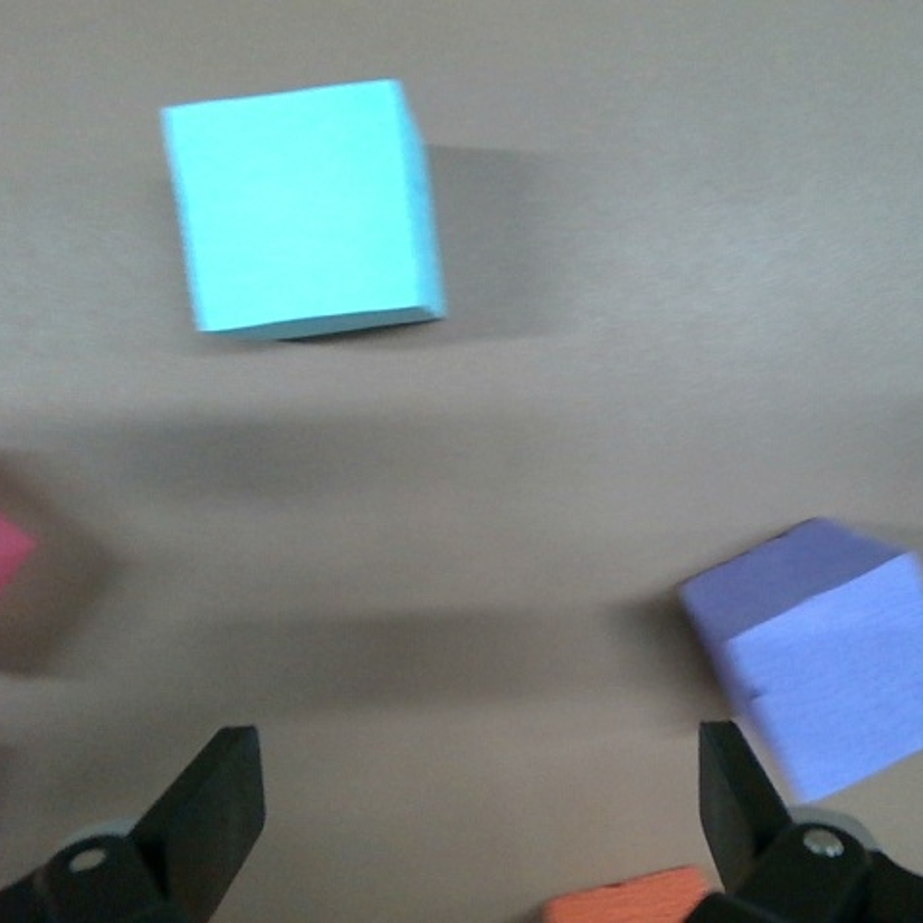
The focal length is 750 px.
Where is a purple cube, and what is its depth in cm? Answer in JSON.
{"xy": [835, 652], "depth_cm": 22.0}
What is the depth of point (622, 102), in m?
0.249
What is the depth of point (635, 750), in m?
0.281
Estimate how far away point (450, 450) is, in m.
0.263
